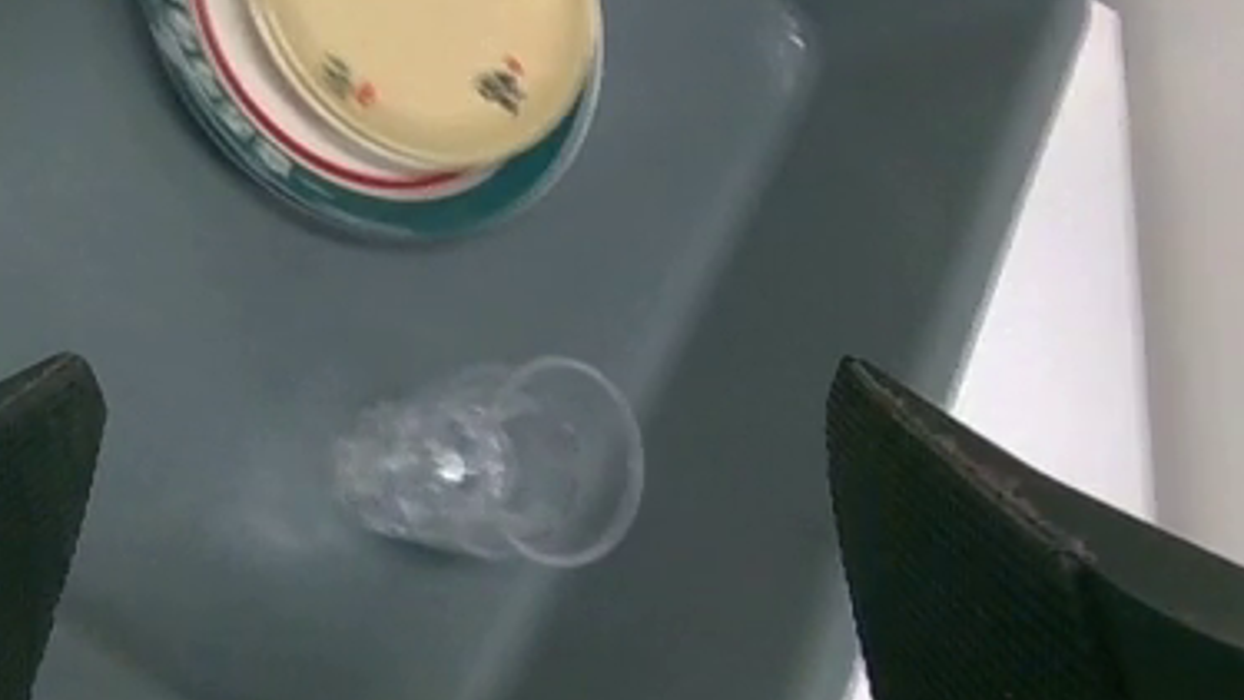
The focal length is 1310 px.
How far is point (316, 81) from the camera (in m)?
0.471
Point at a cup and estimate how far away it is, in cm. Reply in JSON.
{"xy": [485, 459], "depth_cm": 42.8}
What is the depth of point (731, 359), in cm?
55.2
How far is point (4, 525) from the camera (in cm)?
12.1
